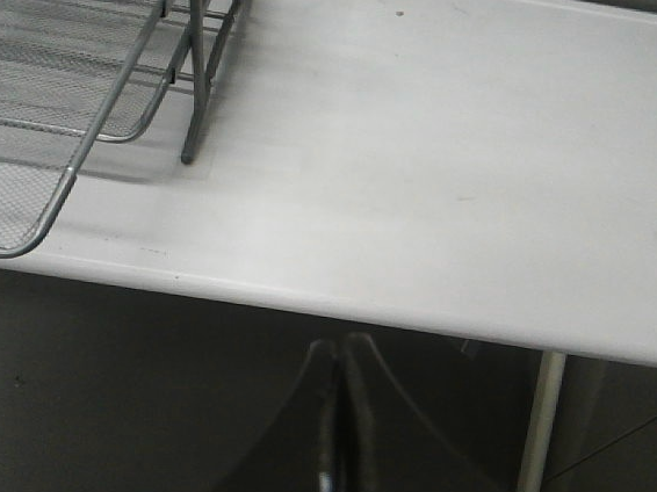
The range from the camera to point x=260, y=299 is 431 mm.
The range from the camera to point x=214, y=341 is 1193 mm.
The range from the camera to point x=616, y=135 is 573 mm.
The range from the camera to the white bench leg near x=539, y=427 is 953 mm.
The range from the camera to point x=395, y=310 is 434 mm.
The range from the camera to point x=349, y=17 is 634 mm.
